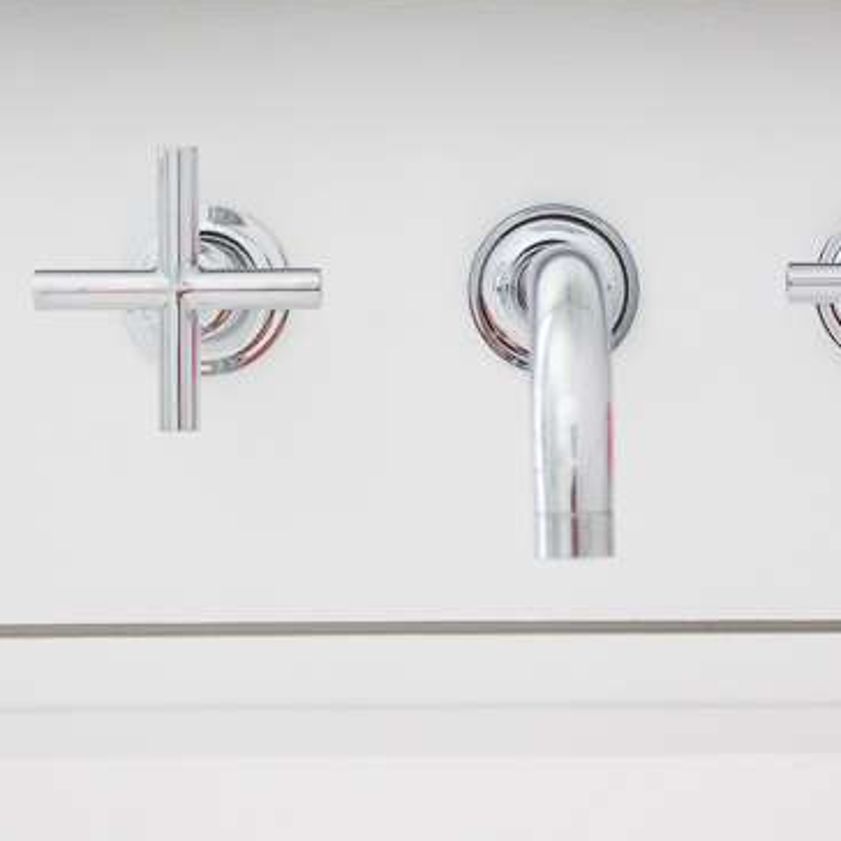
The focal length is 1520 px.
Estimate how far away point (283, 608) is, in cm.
52.1
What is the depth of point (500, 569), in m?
0.521
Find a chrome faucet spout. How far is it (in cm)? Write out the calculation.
Position in the image: (567, 359)
Opposite edges: (544, 206), (581, 557)
Span in pixels = √((581 - 544)² + (557 - 206)²) = 353 px
Physical span ≈ 9.7 cm
Distance from the camera = focal length × physical span / span in pixels = 1520 × 9.7 / 353 = 41.8 cm
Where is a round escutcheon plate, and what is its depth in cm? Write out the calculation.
Position in the image: (220, 324)
Opposite edges: (220, 206), (220, 375)
Span in pixels = 375 - 206 = 169 px
Physical span ≈ 5.6 cm
Distance from the camera = focal length × physical span / span in pixels = 1520 × 5.6 / 169 = 50.4 cm
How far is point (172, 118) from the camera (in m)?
0.509
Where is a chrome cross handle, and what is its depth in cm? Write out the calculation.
Position in the image: (190, 289)
Opposite edges: (33, 301), (319, 280)
Span in pixels = √((319 - 33)² + (301 - 280)²) = 287 px
Physical span ≈ 8.2 cm
Distance from the camera = focal length × physical span / span in pixels = 1520 × 8.2 / 287 = 43.4 cm
